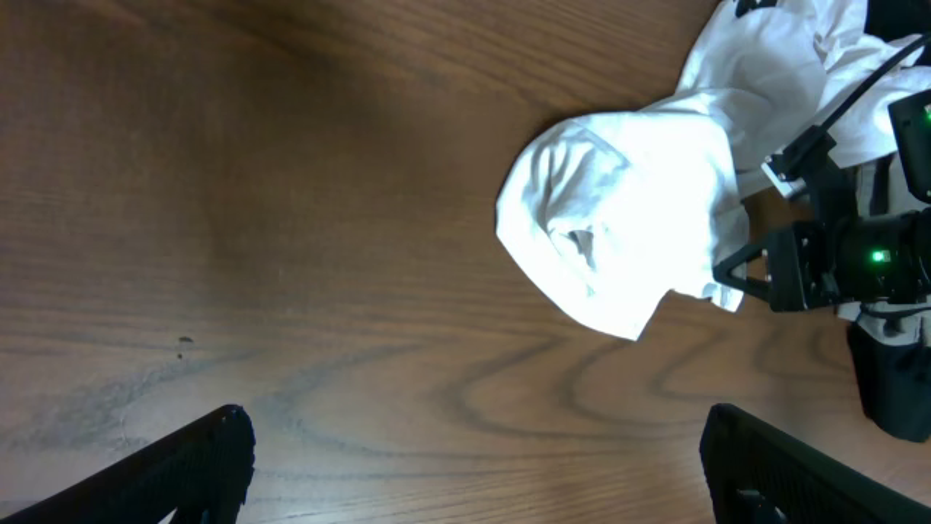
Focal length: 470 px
<question>How far should the hand move laterally to line up with the white cloth seen at x=621, y=217? A rough figure will do.</question>
<answer>115 mm right.</answer>
<question>how much further forward from the fingertips to the white cloth seen at x=621, y=217
A rough figure will do.</question>
<answer>265 mm.</answer>
